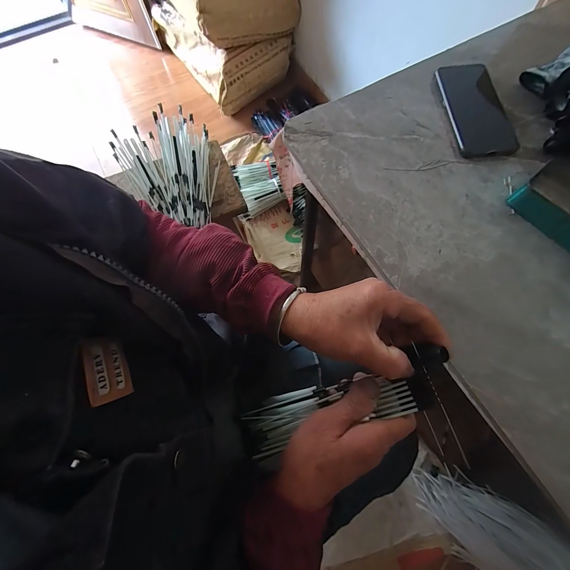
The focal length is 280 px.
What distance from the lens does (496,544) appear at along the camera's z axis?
610 millimetres

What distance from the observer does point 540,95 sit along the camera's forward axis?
0.41m

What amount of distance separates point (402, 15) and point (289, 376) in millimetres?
1615

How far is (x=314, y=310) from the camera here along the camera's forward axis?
0.748ft

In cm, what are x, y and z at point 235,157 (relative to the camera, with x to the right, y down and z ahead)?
(-24.1, -61.5, 135.8)

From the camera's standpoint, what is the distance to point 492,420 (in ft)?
0.92

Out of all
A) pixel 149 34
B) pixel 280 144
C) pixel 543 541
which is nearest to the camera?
pixel 280 144

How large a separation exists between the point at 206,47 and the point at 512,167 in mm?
1473

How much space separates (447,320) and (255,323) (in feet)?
0.72

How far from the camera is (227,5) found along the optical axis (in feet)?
3.52

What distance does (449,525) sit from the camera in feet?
2.41

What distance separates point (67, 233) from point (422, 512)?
3.733 ft

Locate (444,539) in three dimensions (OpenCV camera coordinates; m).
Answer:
(0.474, 0.755, 0.834)

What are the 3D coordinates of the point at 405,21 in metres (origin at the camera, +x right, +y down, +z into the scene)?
(0.534, -1.164, 1.243)

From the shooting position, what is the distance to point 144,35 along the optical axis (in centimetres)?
172.5

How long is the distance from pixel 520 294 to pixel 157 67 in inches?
82.14

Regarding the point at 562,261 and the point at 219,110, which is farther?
the point at 219,110

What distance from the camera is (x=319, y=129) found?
1.338 ft

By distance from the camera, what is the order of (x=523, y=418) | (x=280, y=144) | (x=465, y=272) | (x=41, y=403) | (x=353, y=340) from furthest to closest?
(x=280, y=144) → (x=465, y=272) → (x=523, y=418) → (x=353, y=340) → (x=41, y=403)

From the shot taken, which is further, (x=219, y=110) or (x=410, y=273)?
(x=219, y=110)

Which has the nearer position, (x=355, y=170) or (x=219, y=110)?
(x=355, y=170)

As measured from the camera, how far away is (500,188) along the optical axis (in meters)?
0.37

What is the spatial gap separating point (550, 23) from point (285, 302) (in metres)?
0.66
